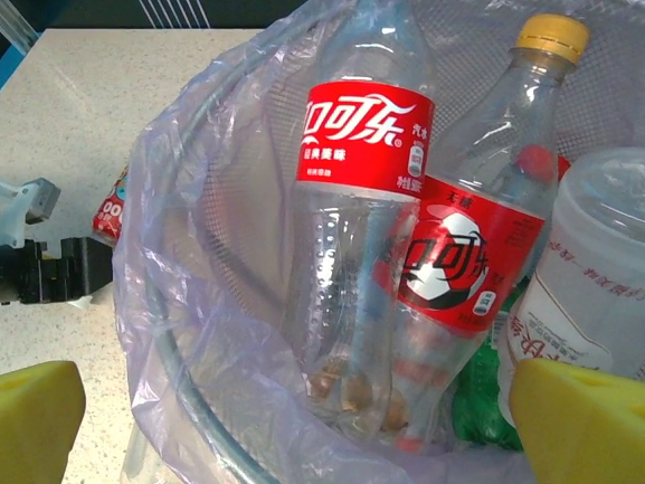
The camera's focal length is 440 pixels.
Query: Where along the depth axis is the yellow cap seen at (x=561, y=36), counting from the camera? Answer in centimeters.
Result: The estimated depth of the yellow cap seen at (x=561, y=36) from the camera is 20 cm.
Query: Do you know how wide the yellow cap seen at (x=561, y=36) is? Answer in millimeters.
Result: In reality, the yellow cap seen at (x=561, y=36) is 16 mm wide.
